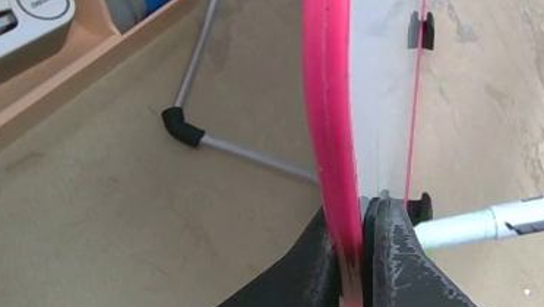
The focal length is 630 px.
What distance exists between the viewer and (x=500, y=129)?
0.51m

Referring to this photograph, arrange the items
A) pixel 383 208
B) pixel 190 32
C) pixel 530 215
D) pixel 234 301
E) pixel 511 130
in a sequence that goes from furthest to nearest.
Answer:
pixel 511 130 → pixel 190 32 → pixel 530 215 → pixel 383 208 → pixel 234 301

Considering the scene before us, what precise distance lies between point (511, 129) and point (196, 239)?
30.1 centimetres

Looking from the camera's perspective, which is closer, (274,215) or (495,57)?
(274,215)

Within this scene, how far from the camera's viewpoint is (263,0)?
43.3 centimetres

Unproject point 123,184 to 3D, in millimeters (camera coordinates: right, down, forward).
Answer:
(-71, 15, 336)

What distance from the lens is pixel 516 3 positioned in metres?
0.60

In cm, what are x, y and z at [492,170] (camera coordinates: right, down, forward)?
(17.4, 1.4, 47.8)

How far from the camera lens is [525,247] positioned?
1.510 feet

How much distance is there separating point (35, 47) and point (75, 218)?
0.264ft

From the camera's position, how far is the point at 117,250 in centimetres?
32.2

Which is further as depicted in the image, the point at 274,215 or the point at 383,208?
the point at 274,215

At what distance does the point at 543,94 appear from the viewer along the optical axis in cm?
56.2

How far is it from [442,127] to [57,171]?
27.3 centimetres

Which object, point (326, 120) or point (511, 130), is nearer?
point (326, 120)

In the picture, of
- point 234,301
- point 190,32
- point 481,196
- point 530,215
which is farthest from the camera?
point 481,196

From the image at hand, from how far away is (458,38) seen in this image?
1.731 feet

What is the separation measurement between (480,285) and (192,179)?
0.693 feet

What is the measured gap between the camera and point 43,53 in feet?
1.00

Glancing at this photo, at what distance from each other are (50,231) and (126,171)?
46mm

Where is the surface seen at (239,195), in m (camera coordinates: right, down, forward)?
(-0.016, 0.023, 0.364)

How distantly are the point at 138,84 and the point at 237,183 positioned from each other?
0.252ft

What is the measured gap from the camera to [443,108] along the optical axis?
1.575 ft
